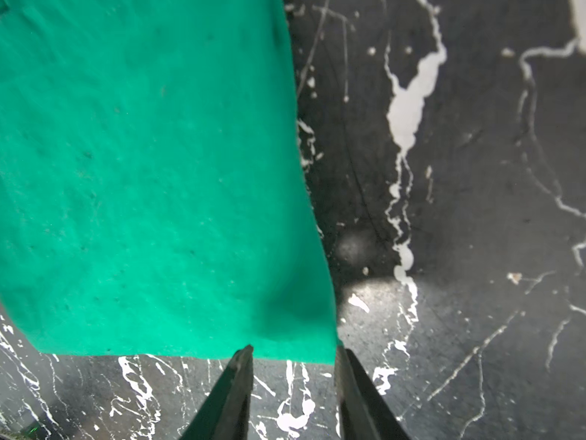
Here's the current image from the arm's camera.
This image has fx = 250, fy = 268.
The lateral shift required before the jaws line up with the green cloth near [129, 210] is 0.079 metres to the left.
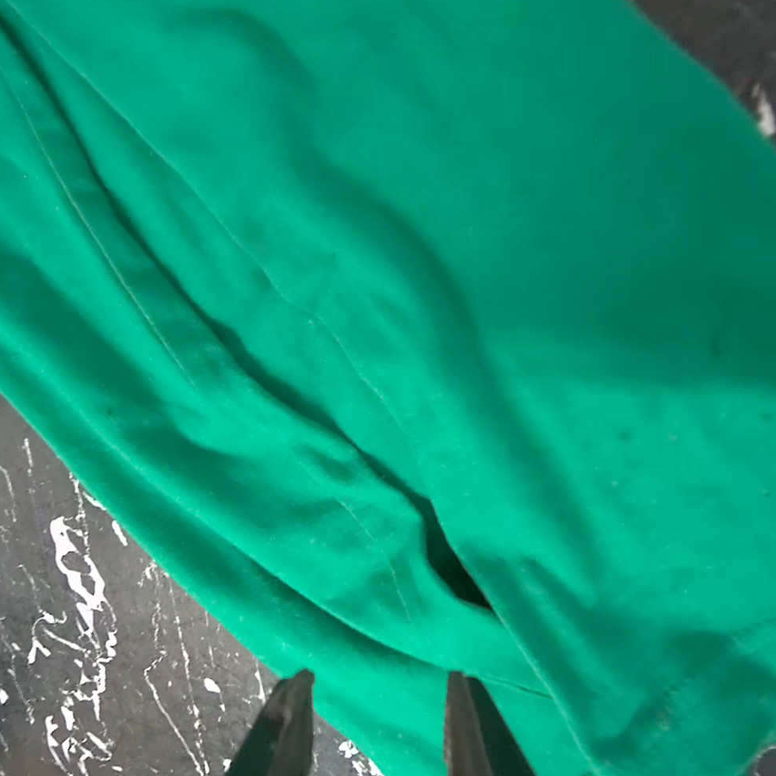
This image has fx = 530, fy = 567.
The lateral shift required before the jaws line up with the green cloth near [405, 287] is 0.005 metres to the right.
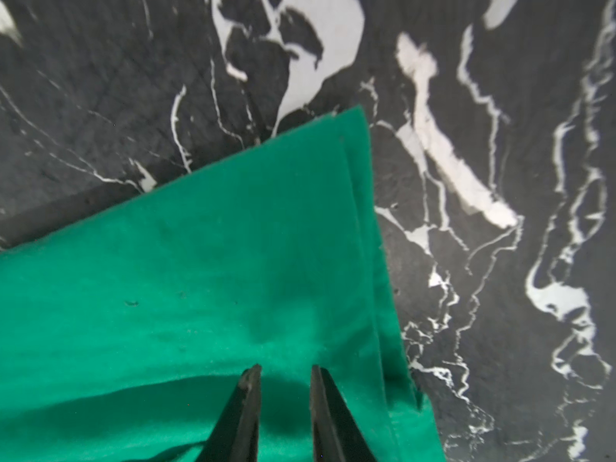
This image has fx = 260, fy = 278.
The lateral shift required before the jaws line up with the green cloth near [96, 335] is 0.079 metres to the left.
